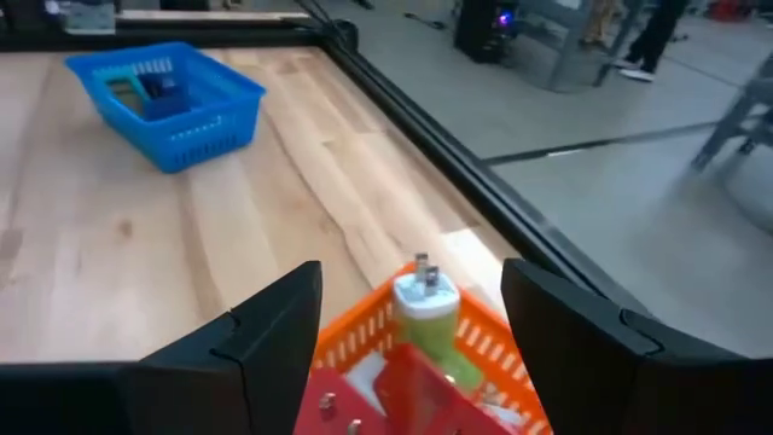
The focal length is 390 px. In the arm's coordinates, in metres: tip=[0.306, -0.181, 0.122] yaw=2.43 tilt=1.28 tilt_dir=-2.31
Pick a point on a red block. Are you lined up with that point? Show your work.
Red block: at (405, 386)
Going straight down, the gripper lands at: (392, 414)
Gap right in the image ≈ 0.005 m
Gap up in the image ≈ 0.012 m
Image right, in the arm's axes = (cos(yaw), sin(yaw)) = (cos(2.43), sin(2.43)) = (-0.757, 0.653)
Image up, in the arm's axes = (-sin(yaw), cos(yaw)) = (-0.653, -0.757)
Move = gap right × image right + gap up × image up = 0.005 × (-0.757, 0.653) + 0.012 × (-0.653, -0.757) = (-0.012, -0.006) m
Target = tip + move = (0.306, -0.181) + (-0.012, -0.006) = (0.294, -0.187) m
Distance to move = √((-0.012)² + (-0.006)²) = 0.013 m
Lined up (within 0.02 m)? 0.013 < 0.02, so yes
